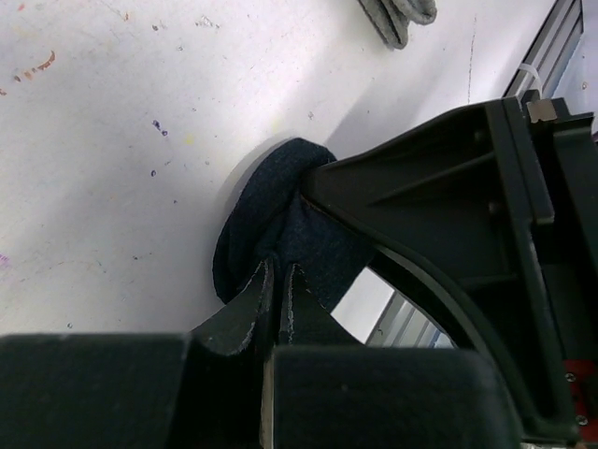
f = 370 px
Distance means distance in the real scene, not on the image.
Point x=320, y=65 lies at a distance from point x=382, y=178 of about 2.8 inches.
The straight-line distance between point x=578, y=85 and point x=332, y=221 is 21.0 inches.
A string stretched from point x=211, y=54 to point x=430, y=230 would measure 4.1 inches.
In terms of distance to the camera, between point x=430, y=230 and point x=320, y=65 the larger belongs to point x=320, y=65.
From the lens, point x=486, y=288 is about 4.1 inches away.
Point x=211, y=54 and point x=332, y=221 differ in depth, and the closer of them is point x=211, y=54.
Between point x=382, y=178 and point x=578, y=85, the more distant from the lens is point x=578, y=85.
